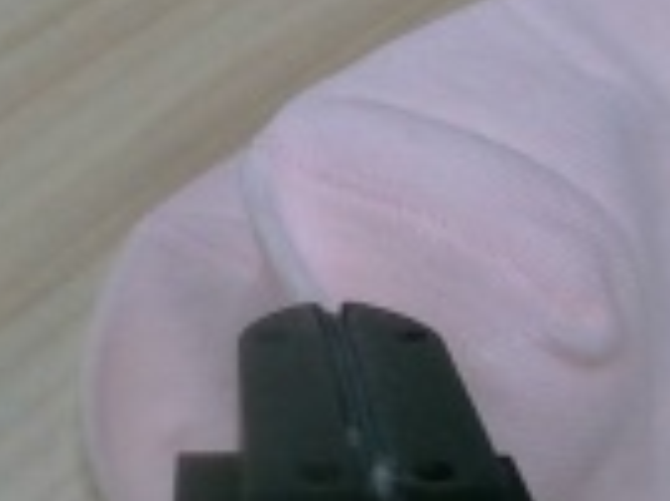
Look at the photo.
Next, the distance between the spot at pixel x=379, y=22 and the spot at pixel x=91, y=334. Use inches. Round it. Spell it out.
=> Three inches
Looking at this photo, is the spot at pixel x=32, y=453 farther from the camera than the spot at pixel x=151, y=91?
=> No
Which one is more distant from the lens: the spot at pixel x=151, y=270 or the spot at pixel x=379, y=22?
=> The spot at pixel x=379, y=22
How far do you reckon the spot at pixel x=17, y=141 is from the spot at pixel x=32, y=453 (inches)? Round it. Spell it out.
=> Two inches
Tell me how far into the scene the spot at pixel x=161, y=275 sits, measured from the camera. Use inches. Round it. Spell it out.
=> Six inches
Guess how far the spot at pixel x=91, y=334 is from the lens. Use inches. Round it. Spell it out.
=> Six inches
